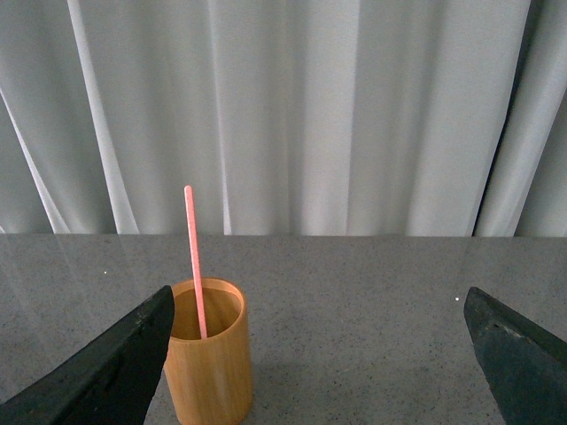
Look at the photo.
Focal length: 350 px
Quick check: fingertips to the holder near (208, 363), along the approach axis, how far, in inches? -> 4.5 in
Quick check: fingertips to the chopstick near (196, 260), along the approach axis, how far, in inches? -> 7.6 in
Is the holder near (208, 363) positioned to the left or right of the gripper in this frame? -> Left
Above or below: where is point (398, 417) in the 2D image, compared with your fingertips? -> Below
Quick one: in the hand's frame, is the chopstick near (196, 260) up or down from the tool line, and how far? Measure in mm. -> 134 mm down
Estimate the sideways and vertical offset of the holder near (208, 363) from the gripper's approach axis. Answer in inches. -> 2.8 in left / 7.0 in down
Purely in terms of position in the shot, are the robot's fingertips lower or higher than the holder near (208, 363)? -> Higher
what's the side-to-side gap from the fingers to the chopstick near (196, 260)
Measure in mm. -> 92 mm left
